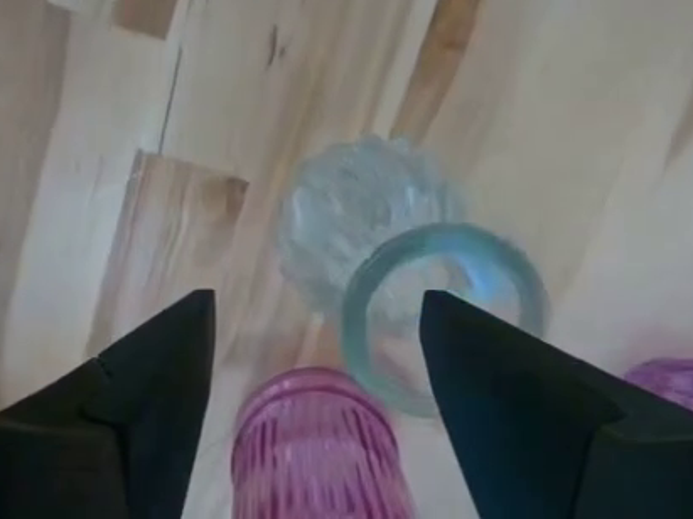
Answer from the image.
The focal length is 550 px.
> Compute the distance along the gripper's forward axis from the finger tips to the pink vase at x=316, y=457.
Around 4 cm
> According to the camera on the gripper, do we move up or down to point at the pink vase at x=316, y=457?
Down
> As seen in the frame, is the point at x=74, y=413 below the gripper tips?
Yes
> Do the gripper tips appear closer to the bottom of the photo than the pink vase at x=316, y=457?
No
